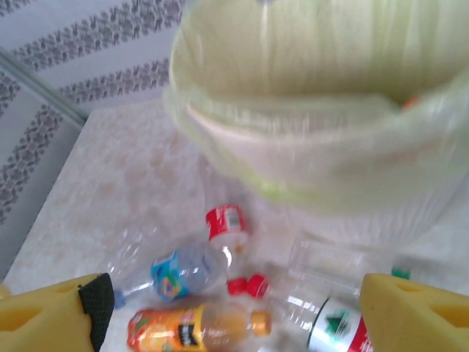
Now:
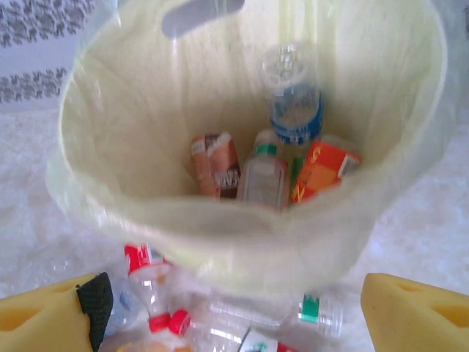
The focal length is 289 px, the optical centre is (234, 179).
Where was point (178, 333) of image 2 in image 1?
[256, 296]
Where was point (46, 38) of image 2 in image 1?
[147, 33]
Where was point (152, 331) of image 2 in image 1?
[230, 293]
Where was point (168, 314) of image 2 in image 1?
[245, 278]
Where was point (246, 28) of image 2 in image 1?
out of view
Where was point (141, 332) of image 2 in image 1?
[220, 293]
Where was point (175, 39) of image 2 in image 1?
[266, 5]
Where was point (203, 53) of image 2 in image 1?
[291, 18]
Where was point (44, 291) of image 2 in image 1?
on the gripper
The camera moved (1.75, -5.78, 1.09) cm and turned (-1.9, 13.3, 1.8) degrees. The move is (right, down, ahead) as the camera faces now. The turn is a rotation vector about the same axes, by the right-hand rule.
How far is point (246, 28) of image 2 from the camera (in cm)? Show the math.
Match in image 1: out of view, so can't triangulate
Depth: about 31.1 cm
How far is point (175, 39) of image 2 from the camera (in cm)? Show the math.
Match in image 1: (266, 5)
Lens distortion: small
Corrected for the turn = (266, 5) rotated by (1.9, -13.3, -1.8) degrees = (193, -9)
Shift in y = -9 - 39 = -48 px
Pixels from centre = -9 - 179 = -188 px
Depth = (focal length * move down - pixels from centre * move ahead) / shift = (289 * (-5.78) - (-188) * 1.09) / (-48) = (-1670.42 - (-204.92)) / (-48) = -1465.5 / (-48) = 30.5 cm
